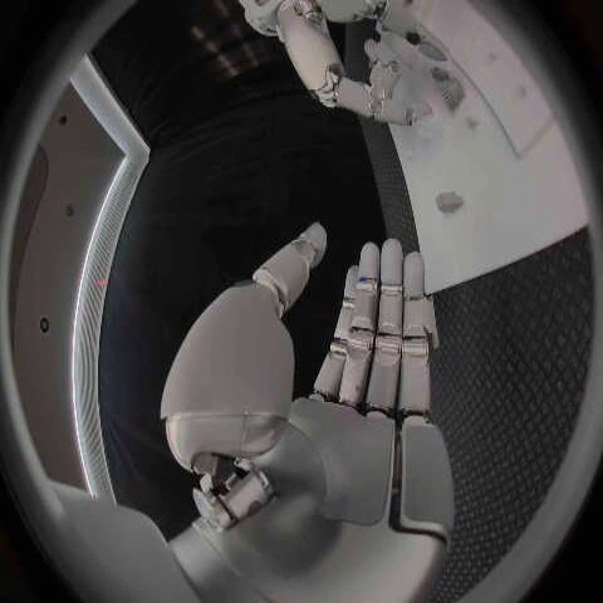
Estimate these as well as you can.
Query: Taking the spot at pixel (441, 250) as the reference, how far behind it is the spot at pixel (210, 157) in depth?
Result: approx. 712 mm
Query: Is it the spot at pixel (423, 192) or the spot at pixel (401, 201) that's closer to the camera?
Result: the spot at pixel (423, 192)
Query: Which lies at the greater depth: the spot at pixel (450, 270) or the spot at pixel (238, 173)?
Result: the spot at pixel (238, 173)
Query: How far is the spot at pixel (266, 195) from where the picture was taken?
Result: approx. 694 mm
Query: Say how far the spot at pixel (210, 157) is from the spot at pixel (423, 192).
Result: approx. 1218 mm
